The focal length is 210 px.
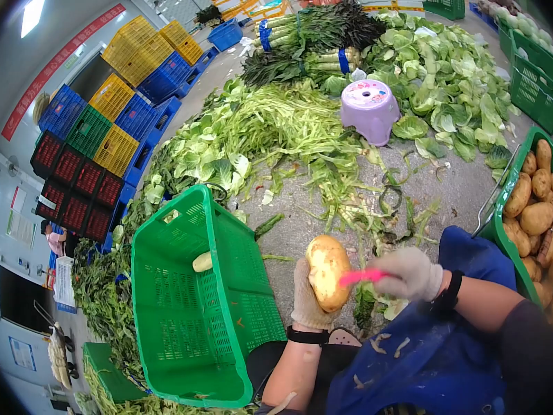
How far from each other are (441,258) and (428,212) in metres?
0.219

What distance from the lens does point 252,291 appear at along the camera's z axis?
635mm

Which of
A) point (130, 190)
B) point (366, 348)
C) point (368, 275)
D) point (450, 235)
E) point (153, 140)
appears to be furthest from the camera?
point (153, 140)

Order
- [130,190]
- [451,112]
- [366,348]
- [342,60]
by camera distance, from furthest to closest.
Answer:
[130,190] > [342,60] > [451,112] > [366,348]

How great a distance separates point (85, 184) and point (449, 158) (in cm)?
251.0

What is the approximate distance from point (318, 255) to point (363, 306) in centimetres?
45.6

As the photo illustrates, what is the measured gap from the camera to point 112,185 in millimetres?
1564

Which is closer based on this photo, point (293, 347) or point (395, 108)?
point (293, 347)

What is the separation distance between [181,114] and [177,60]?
933 millimetres

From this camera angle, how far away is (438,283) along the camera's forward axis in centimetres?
24.1

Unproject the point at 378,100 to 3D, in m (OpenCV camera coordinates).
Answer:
(0.418, -0.434, 0.714)

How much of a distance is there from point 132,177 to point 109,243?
696 millimetres

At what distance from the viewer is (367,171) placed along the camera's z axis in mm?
827

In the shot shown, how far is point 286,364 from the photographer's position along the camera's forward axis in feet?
0.940

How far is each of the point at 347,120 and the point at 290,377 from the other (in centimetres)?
93.9

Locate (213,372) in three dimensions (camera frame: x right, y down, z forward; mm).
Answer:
(-282, 732, 702)

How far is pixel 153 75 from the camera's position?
6.453ft

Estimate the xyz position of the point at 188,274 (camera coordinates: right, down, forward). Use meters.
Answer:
(-0.439, 0.333, 0.960)

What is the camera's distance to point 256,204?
101.9cm

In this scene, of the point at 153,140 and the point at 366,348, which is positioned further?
the point at 153,140

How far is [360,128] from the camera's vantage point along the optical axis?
828 mm

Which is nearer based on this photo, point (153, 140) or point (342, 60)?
point (342, 60)

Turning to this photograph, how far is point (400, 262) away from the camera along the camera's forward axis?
259mm
